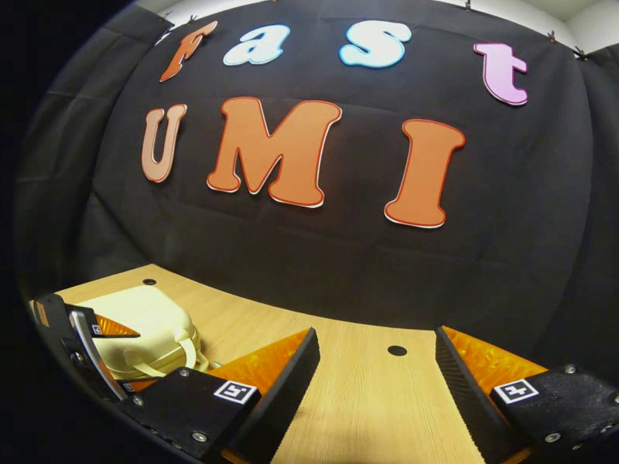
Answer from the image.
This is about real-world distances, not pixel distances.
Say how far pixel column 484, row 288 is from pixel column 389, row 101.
62.7 centimetres.
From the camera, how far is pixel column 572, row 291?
39.1 centimetres.
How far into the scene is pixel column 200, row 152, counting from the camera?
67.1 centimetres.
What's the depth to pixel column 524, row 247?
48.1 centimetres.
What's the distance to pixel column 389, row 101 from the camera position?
50.6 centimetres.
